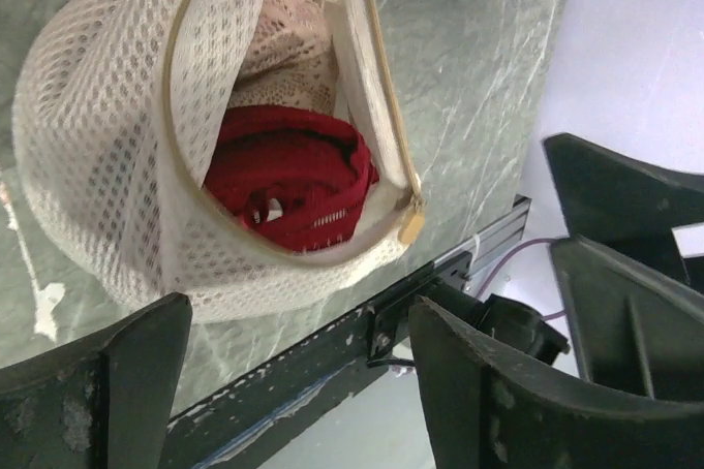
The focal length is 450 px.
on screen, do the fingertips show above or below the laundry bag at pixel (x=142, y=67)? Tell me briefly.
The fingertips appear below the laundry bag at pixel (x=142, y=67) in the image.
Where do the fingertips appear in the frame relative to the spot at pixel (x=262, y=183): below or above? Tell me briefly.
The fingertips appear below the spot at pixel (x=262, y=183) in the frame.
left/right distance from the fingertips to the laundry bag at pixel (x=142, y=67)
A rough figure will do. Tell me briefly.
For the laundry bag: 48 mm left.
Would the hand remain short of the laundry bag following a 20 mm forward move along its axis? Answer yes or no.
Yes
